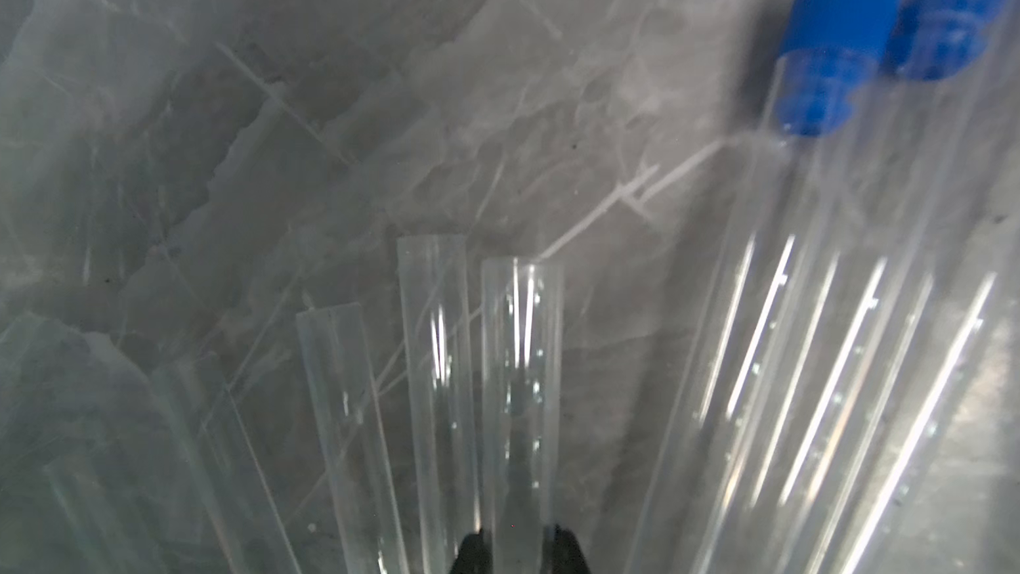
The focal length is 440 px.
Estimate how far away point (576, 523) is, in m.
0.105
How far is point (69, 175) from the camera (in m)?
0.137
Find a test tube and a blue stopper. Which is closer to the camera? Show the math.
Test tube: pixel (523, 287), depth ≈ 10.2 cm
Blue stopper: pixel (843, 16), depth ≈ 7.0 cm
Compare the depths: 7.0 < 10.2
Answer: blue stopper
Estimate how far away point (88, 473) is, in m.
0.150
